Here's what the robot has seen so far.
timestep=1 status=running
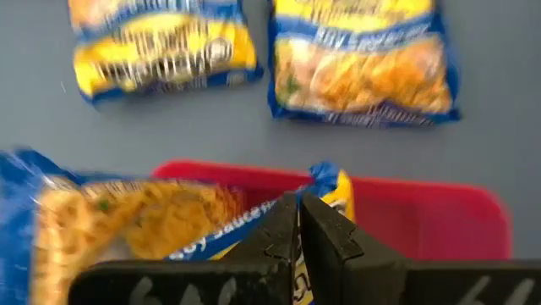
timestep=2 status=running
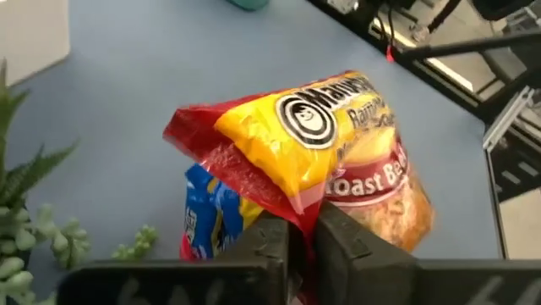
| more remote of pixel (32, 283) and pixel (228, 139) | pixel (32, 283) |
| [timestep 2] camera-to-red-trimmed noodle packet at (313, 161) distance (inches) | 3.6 |
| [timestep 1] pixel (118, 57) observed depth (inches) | 7.1 |
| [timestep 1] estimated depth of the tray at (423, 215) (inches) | 7.6 |
